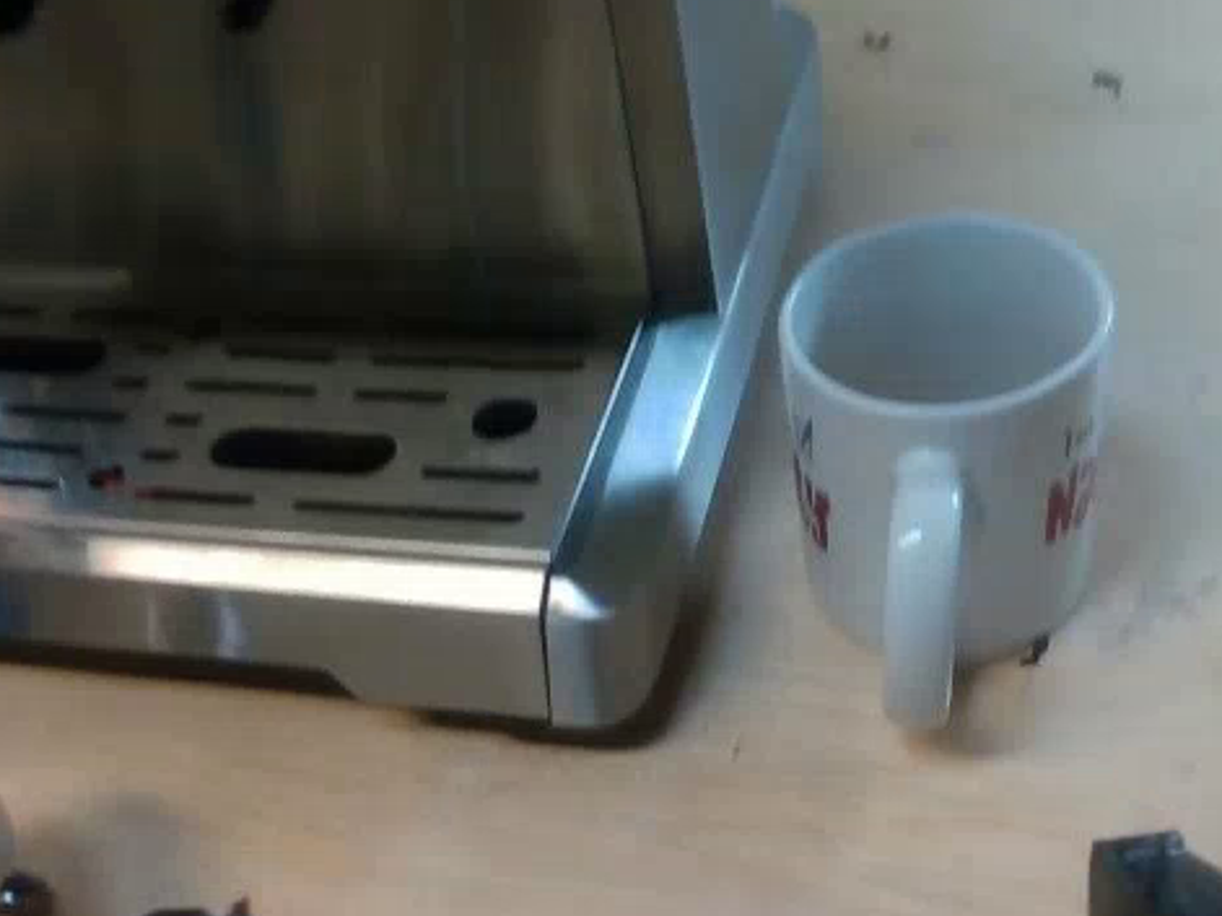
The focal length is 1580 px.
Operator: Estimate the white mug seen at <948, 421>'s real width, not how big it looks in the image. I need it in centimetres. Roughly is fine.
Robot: 8 centimetres
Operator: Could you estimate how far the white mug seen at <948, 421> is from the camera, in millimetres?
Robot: 369 millimetres
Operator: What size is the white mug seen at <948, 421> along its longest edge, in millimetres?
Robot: 120 millimetres
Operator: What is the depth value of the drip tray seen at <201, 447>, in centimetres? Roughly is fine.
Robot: 46 centimetres
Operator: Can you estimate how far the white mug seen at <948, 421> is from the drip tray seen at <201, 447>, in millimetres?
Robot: 217 millimetres
